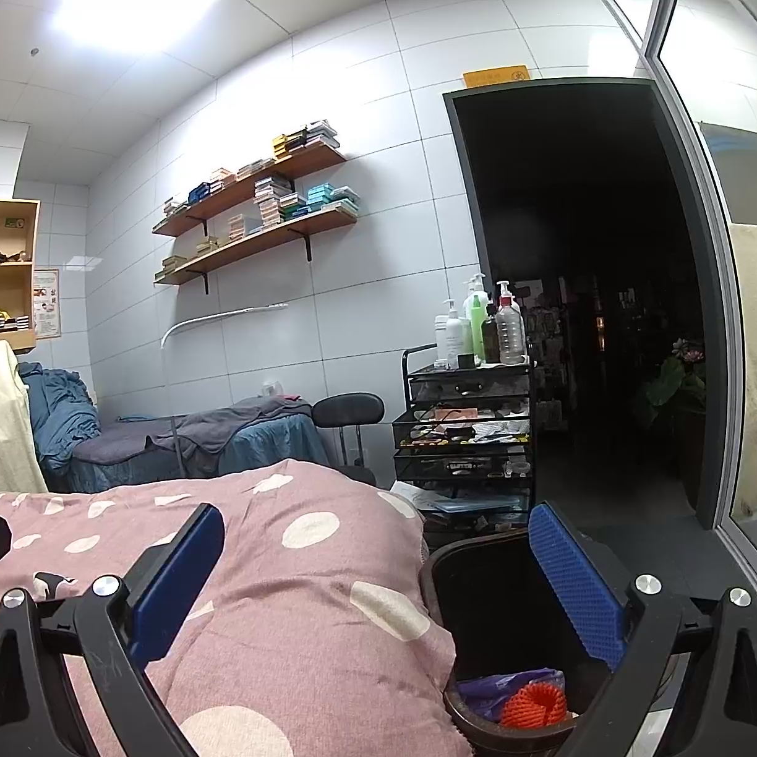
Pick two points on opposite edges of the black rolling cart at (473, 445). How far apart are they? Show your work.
True size ≈ 33.4 cm
Endpoints: (394, 445), (535, 445)
Size in pixels = 535 - 394 = 141 px
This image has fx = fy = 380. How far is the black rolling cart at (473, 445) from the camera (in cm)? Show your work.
Depth = focal length × true size / size in pixels = 380 × 33.4 / 141 = 90.0 cm
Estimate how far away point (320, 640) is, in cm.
22.8
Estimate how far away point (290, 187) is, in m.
1.584
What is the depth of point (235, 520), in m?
0.469
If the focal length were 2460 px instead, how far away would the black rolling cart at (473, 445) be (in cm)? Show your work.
Depth = focal length × true size / size in pixels = 2460 × 33.4 / 141 = 582.7 cm
